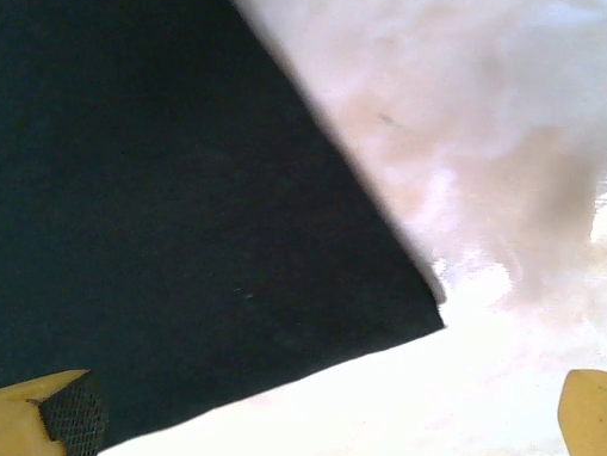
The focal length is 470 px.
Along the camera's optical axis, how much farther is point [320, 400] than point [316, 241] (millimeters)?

24 mm

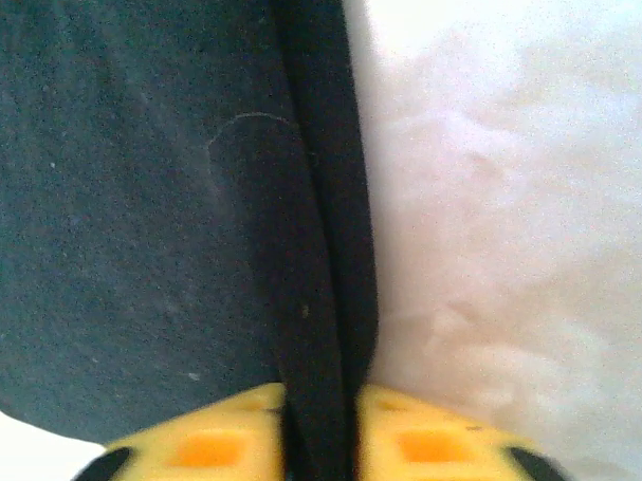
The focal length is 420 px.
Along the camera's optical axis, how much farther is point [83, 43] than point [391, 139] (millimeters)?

30 mm

